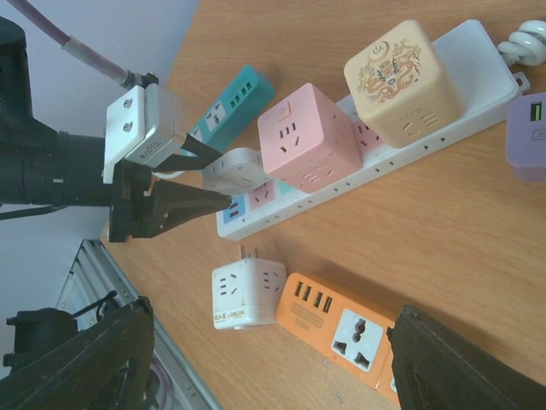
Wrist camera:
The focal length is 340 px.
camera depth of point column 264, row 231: 37.3 cm
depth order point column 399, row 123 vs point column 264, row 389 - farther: point column 264, row 389
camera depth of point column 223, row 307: 30.5 cm
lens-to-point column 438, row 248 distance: 25.1 cm
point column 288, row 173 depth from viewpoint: 27.1 cm
